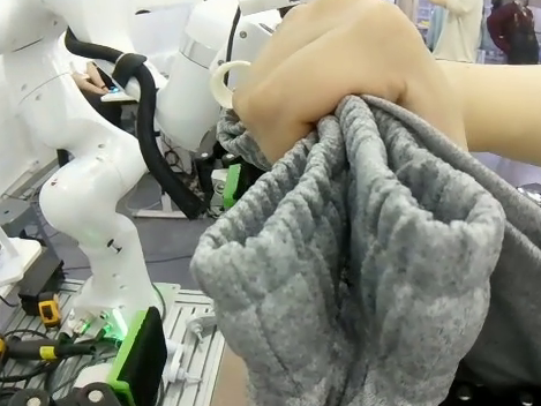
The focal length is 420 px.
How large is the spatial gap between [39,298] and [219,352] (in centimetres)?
44.1

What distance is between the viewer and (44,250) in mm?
1015

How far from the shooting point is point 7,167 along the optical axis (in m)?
2.833

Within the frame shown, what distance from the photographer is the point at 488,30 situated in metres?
3.433

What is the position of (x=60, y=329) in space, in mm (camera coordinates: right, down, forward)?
(-466, 279, 817)

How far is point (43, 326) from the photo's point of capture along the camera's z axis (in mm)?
820

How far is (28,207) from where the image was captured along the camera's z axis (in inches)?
80.55

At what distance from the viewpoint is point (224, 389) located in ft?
1.805

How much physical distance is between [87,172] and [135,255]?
0.196 metres

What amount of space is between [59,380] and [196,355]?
285 mm

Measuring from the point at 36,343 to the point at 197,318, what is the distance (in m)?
0.349

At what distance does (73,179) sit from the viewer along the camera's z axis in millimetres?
625

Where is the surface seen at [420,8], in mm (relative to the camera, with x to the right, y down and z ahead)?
(1805, -2359, 4457)

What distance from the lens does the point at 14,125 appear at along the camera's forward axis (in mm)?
2865

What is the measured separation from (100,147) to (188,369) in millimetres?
450

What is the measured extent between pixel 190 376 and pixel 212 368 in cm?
4.5

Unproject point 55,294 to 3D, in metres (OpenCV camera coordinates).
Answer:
(-0.495, 0.211, 0.861)

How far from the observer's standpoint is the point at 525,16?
3099mm
